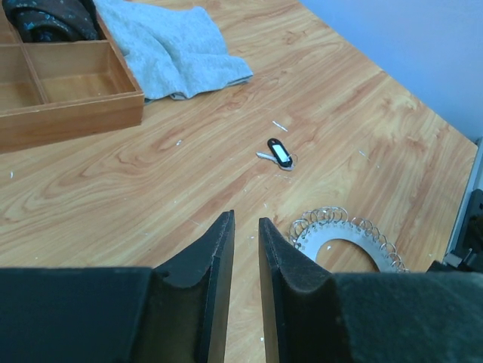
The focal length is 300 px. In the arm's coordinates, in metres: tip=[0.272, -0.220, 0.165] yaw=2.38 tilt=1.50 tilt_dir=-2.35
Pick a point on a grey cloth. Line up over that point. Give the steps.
Grey cloth: at (175, 52)
Spot straight below the gripper: (193, 297)
Offset right in the picture: about -0.072 m
Offset up in the picture: about 0.299 m
Picture right, in the arm's axes = (cos(yaw), sin(yaw)) = (cos(2.38), sin(2.38)) = (-0.724, 0.690)
Picture up, in the arm's axes = (-sin(yaw), cos(yaw)) = (-0.690, -0.724)
Move = offset right * picture right + offset up * picture up = -0.072 * (-0.724, 0.690) + 0.299 * (-0.690, -0.724) = (-0.154, -0.266) m
New position = tip + move = (0.272, -0.220) + (-0.154, -0.266) = (0.118, -0.486) m
Distance to move = sqrt((-0.154)^2 + (-0.266)^2) = 0.307 m
Lined up already (within 0.02 m)? 0.307 >= 0.02, so no
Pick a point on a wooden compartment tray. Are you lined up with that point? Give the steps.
Wooden compartment tray: at (64, 91)
Spot straight below the gripper: (193, 297)
Offset right in the picture: about -0.178 m
Offset up in the picture: about 0.202 m
Picture right, in the arm's axes = (cos(yaw), sin(yaw)) = (cos(2.38), sin(2.38)) = (-0.724, 0.690)
Picture up, in the arm's axes = (-sin(yaw), cos(yaw)) = (-0.690, -0.724)
Move = offset right * picture right + offset up * picture up = -0.178 * (-0.724, 0.690) + 0.202 * (-0.690, -0.724) = (-0.011, -0.269) m
New position = tip + move = (0.272, -0.220) + (-0.011, -0.269) = (0.261, -0.489) m
Distance to move = sqrt((-0.011)^2 + (-0.269)^2) = 0.269 m
Lined up (within 0.02 m)? 0.269 >= 0.02, so no
